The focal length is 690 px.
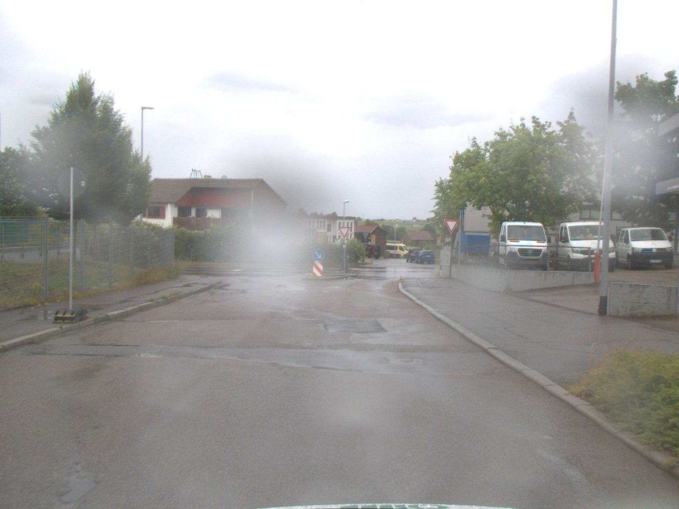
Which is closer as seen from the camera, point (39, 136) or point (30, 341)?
point (30, 341)

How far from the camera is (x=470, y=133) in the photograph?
38699 mm

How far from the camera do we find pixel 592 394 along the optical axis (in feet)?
23.2

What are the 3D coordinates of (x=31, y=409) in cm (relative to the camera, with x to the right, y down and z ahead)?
(-298, 143, 674)

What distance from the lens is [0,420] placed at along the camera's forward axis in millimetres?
6234

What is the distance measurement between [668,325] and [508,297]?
910 cm

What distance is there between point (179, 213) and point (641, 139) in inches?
1945

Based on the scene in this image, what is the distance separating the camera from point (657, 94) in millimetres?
39199

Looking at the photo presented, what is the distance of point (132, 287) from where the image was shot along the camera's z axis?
24704mm

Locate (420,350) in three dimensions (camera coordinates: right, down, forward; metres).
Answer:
(1.31, 1.48, 11.02)

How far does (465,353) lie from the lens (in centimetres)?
1055

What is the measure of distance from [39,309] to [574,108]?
31.7 meters

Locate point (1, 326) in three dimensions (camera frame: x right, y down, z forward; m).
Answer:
(-6.32, 1.29, 13.01)

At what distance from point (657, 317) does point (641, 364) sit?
796cm

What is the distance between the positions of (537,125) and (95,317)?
105ft

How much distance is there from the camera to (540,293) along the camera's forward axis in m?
23.4

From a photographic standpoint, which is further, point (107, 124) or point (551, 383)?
point (107, 124)

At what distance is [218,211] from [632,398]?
72422 millimetres

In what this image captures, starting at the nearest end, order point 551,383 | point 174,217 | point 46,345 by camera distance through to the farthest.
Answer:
point 551,383, point 46,345, point 174,217

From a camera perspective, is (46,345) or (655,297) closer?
(46,345)

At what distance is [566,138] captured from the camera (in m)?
40.5

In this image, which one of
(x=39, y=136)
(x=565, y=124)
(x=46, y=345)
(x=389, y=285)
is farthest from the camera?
(x=565, y=124)

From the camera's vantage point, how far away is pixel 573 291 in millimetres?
23385
